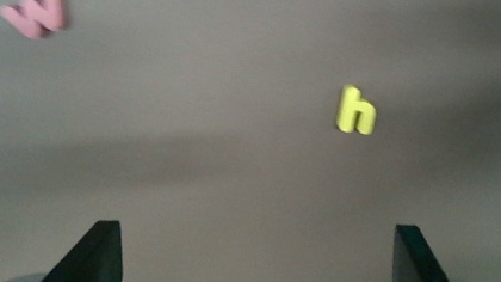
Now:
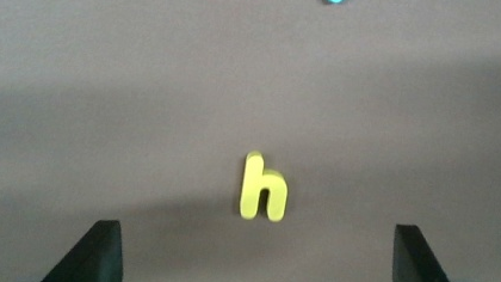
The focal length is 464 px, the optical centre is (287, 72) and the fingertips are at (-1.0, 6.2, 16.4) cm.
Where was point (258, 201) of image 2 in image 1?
[352, 119]
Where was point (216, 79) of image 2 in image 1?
[326, 30]
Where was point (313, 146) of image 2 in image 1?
[395, 80]
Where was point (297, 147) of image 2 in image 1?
[384, 79]
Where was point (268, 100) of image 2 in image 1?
[364, 46]
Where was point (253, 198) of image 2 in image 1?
[349, 117]
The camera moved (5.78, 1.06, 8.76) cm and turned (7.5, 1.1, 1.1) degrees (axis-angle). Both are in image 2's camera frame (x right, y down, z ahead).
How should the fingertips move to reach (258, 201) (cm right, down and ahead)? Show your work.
In image 1: (352, 119)
Lens distortion: small
Without the rotation = (352, 119) rotated by (-7.5, -1.1, -1.1) degrees = (346, 180)
Shift in x = 346 − 258 = 88 px
Pixels from centre = 346 − 287 = 59 px
Depth = (focal length × move right − pixels from centre × move ahead) ÷ shift = (464 × 5.78 − 59 × 8.76) ÷ 88 = (2681.92 − 516.84) ÷ 88 = 2165.08 ÷ 88 = 24.6 cm
Right of the camera = (x − centre x) × depth ÷ focal length = (258 − 287) × 24.6 ÷ 464 = -1.5 cm
Down from the camera = (y − centre y) × depth ÷ focal length = (201 − 72) × 24.6 ÷ 464 = 6.8 cm
Offset = (right, down, depth) − fingertips = (-1.5, 6.8, 24.6) − (-1.0, 6.2, 16.4) = (-0.5, 0.6, 8.2) cm
Between the fingers? no
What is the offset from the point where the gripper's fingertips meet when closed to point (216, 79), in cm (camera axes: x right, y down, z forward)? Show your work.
In image 1: (326, 30)
Lens distortion: small
Without the rotation = (326, 30) rotated by (-7.5, -1.1, -1.1) degrees = (317, 90)
Shift in x = 317 − 216 = 101 px
Pixels from centre = 317 − 287 = 30 px
Depth = (focal length × move right − pixels from centre × move ahead) ÷ shift = (464 × 5.78 − 30 × 8.76) ÷ 101 = (2681.92 − 262.8) ÷ 101 = 2419.12 ÷ 101 = 24.0 cm
Right of the camera = (x − centre x) × depth ÷ focal length = (216 − 287) × 24.0 ÷ 464 = -3.7 cm
Down from the camera = (y − centre y) × depth ÷ focal length = (79 − 72) × 24.0 ÷ 464 = 0.4 cm
Offset = (right, down, depth) − fingertips = (-3.7, 0.4, 24.0) − (-1.0, 6.2, 16.4) = (-2.7, -5.8, 7.6) cm
Between the fingers? no
